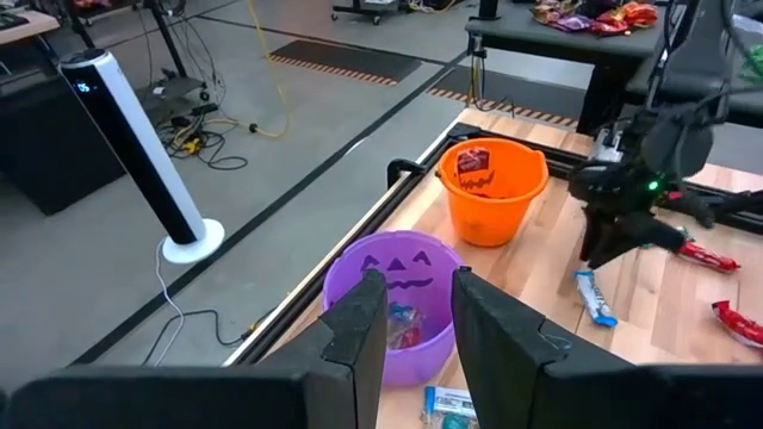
[INFO] the purple bucket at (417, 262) distance from fingertips: 44.1 cm
